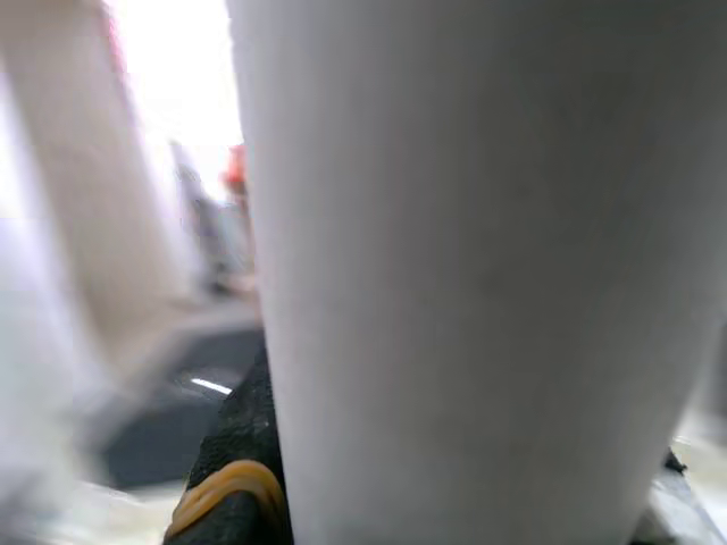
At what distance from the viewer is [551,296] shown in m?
0.045

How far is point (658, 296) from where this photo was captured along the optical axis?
0.155ft

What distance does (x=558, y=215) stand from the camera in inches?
1.66

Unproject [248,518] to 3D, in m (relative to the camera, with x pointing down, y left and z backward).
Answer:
(0.032, 0.015, -0.060)

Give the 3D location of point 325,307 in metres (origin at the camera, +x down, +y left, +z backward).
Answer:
(0.004, 0.004, -0.053)

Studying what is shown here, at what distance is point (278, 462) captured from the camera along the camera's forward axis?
0.065 metres

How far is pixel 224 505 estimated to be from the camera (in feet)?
0.198

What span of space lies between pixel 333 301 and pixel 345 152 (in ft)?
0.054

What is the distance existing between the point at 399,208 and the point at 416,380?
0.064 feet

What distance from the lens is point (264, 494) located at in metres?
0.063

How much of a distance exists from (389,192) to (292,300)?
0.020 meters

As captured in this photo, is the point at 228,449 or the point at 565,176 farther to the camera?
the point at 228,449

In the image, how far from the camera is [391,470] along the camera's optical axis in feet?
0.186

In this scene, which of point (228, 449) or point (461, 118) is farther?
point (228, 449)

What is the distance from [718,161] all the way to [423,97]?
0.029 metres

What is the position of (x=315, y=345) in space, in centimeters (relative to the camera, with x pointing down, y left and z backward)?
(0.9, 0.6, -5.6)

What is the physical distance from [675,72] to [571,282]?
0.066ft

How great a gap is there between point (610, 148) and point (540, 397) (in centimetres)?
2.7

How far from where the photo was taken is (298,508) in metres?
0.064

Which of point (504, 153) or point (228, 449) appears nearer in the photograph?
point (504, 153)

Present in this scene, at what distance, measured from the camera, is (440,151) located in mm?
42
